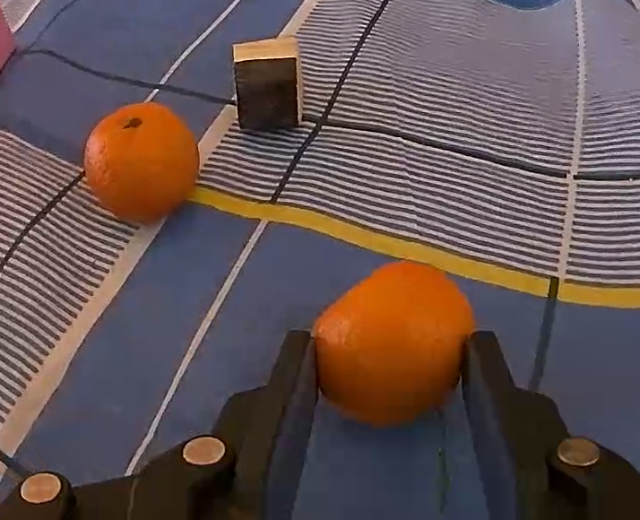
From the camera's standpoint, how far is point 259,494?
76mm

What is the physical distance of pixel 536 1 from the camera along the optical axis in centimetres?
23.2

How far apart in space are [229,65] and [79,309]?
0.126m

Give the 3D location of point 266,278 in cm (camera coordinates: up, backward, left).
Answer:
(-0.6, -16.9, 1.6)

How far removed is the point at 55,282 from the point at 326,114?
11.8 centimetres

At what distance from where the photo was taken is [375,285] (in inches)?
4.92

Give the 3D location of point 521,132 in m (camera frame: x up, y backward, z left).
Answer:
(0.047, -0.192, -0.075)

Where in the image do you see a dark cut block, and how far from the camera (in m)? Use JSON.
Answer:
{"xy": [267, 94], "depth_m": 0.185}

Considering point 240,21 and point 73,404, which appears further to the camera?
point 240,21

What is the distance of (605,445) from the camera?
0.125 meters

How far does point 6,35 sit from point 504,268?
0.890 ft

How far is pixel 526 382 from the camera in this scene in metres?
0.141

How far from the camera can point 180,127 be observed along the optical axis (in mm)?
173

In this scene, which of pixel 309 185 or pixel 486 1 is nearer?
pixel 309 185

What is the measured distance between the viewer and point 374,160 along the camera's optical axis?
191 mm

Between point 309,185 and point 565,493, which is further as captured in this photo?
point 309,185

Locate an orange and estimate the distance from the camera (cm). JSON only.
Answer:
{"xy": [393, 354], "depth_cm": 11.5}

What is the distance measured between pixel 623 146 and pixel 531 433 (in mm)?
137

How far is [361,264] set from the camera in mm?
169
